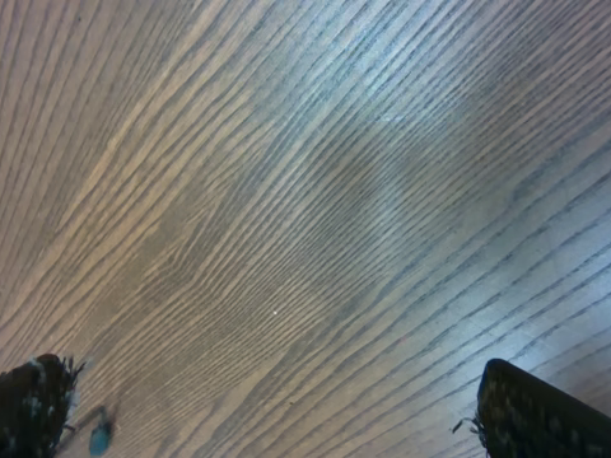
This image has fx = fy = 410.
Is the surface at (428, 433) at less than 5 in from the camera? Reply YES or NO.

NO

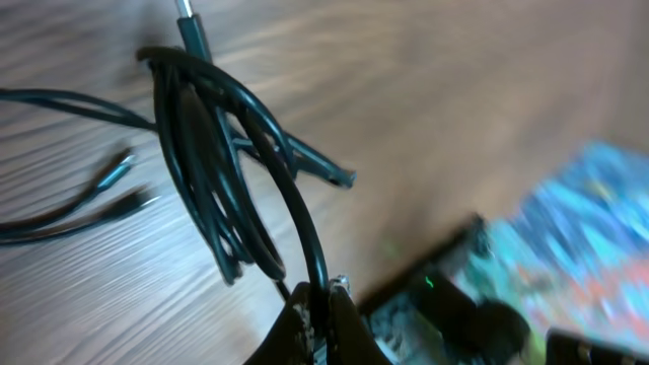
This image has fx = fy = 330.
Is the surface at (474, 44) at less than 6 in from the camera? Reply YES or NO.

NO

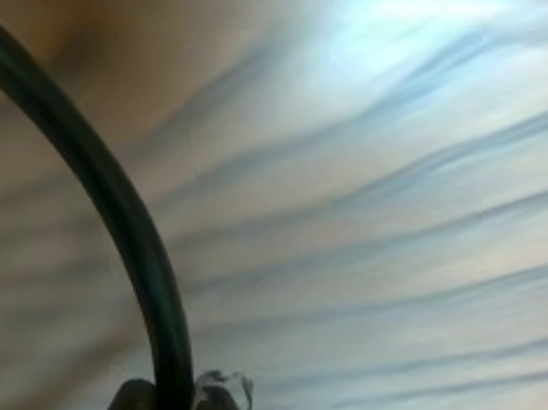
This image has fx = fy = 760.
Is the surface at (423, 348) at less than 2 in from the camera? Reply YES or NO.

NO

